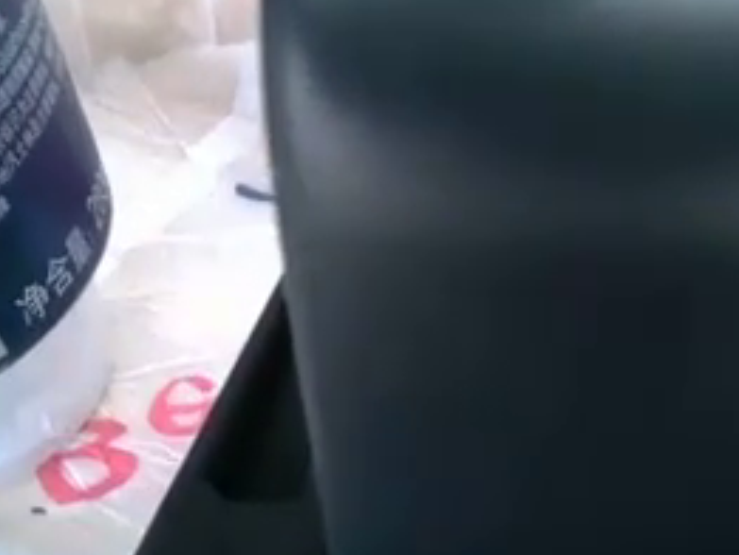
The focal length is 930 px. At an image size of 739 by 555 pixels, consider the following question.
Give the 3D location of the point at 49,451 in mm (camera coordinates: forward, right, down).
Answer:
(128, -42, 23)

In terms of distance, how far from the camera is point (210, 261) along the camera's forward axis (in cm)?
15.0

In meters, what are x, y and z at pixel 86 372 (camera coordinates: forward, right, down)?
(0.128, -0.037, 0.013)

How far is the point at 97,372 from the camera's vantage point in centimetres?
13.0

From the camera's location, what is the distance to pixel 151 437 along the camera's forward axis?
0.131m

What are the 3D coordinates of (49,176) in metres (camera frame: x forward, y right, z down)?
(0.112, -0.037, -0.012)

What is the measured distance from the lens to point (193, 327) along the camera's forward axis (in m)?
0.142

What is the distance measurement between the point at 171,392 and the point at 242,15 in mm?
76

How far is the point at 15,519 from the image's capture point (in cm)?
12.4

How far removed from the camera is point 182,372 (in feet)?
0.449

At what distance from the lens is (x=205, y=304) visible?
0.145 meters

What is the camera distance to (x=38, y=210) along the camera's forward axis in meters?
0.110

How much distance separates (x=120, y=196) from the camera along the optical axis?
15.4cm
